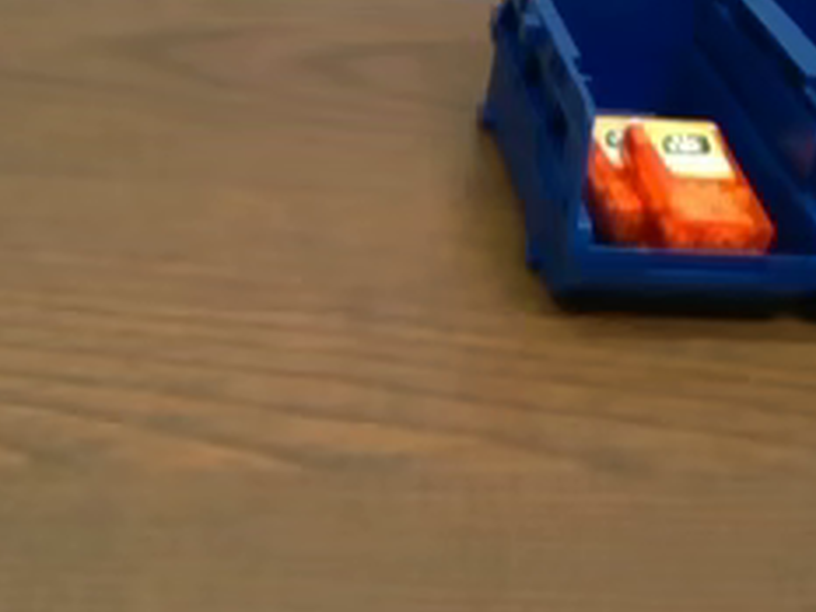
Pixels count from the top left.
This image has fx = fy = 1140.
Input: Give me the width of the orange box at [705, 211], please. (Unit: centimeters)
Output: Approx. 4.0 cm.
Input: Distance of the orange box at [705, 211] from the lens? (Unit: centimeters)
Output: Approx. 38.5 cm.
